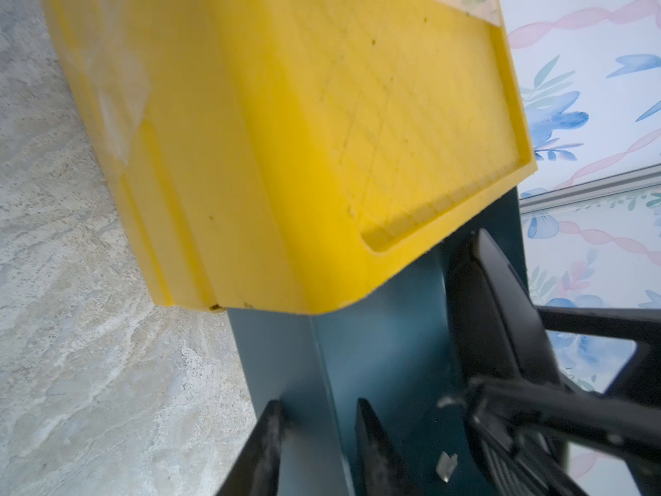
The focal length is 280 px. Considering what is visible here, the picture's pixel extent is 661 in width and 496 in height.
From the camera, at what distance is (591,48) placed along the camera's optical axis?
1.212 ft

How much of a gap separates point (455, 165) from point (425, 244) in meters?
0.048

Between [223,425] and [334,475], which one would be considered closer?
[334,475]

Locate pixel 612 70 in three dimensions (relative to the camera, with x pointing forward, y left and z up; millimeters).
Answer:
(395, -382, 226)

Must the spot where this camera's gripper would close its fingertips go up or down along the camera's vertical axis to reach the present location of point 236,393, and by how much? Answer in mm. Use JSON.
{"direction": "down", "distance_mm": 77}

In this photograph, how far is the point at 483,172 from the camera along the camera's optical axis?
12.7 centimetres

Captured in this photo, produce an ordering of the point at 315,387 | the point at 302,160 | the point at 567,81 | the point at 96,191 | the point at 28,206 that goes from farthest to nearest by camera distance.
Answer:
1. the point at 567,81
2. the point at 96,191
3. the point at 28,206
4. the point at 315,387
5. the point at 302,160

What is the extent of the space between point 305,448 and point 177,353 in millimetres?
186

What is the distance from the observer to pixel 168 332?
0.226 m

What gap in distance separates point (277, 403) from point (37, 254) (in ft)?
0.693

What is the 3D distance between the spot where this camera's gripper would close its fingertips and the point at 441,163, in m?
0.090

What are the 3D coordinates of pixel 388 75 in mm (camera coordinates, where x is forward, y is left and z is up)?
(80, -16, 45)

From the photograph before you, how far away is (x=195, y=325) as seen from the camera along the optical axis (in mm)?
240

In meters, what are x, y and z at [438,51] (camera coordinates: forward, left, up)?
(0.110, -0.042, 0.071)

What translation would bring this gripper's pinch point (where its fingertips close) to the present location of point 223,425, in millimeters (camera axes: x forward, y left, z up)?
(150, 93, -98)

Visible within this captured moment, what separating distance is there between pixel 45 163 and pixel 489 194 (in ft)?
0.925

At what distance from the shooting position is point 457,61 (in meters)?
0.123

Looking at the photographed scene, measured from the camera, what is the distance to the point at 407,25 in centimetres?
9.3

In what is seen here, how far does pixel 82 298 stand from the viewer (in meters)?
0.193

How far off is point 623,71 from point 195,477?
673 millimetres

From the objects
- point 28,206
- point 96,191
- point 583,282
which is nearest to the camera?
point 28,206

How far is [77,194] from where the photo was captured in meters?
0.199

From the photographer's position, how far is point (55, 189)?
191 mm

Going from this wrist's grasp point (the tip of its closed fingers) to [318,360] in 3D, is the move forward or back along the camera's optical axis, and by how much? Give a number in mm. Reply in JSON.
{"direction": "back", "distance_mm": 20}

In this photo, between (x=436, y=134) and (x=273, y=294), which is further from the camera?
(x=436, y=134)

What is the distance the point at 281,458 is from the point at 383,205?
9.6 centimetres

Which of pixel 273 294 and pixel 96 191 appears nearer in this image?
pixel 273 294
